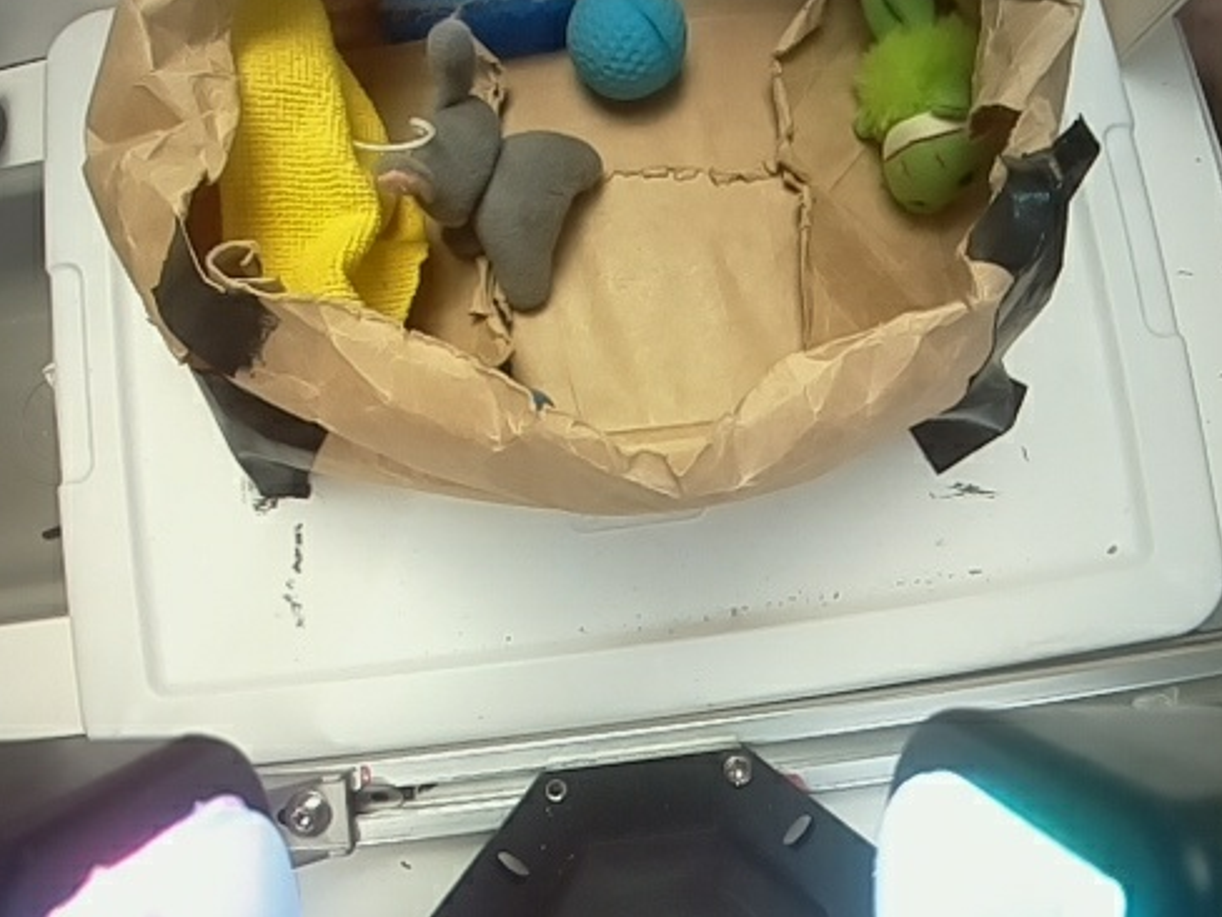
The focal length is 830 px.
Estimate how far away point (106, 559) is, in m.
0.29
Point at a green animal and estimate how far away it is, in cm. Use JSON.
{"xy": [920, 88], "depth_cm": 26.6}
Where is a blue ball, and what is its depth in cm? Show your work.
Pixel: (624, 33)
Edges: (567, 37), (684, 37)
Size in pixels = 684 − 567 = 117 px
Actual size ≈ 4.0 cm
Distance = focal length × actual size ÷ size in pixels = 830 × 4.0 ÷ 117 = 28.4 cm
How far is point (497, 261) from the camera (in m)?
0.27
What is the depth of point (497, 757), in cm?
28.1
